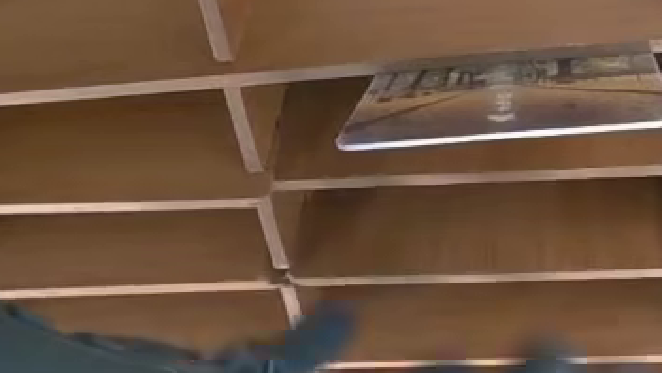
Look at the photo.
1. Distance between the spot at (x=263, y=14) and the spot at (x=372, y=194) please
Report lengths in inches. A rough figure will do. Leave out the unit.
2
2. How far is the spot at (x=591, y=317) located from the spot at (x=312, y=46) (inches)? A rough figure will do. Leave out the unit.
4
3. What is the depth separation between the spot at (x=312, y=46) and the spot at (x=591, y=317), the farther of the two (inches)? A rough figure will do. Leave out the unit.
1
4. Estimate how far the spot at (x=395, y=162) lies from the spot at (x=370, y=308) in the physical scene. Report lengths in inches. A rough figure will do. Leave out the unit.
2
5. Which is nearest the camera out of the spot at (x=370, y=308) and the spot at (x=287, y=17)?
spot at (x=287, y=17)
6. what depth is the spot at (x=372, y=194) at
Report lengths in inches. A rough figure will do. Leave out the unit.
8
